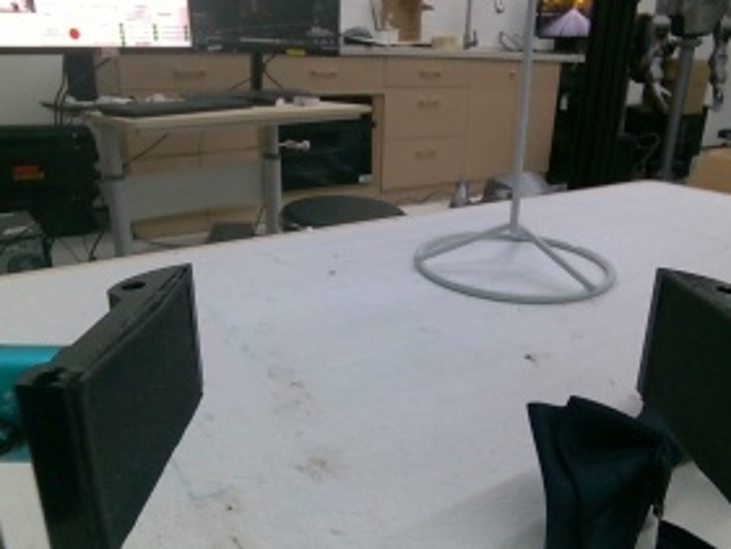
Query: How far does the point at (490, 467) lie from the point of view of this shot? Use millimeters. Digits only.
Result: 204
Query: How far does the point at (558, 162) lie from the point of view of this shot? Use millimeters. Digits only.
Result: 3454
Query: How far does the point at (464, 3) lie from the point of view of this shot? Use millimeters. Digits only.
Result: 3148
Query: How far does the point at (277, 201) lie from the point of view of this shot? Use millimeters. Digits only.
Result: 2065
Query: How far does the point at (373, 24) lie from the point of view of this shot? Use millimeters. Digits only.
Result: 2910
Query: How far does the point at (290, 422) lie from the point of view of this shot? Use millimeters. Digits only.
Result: 228
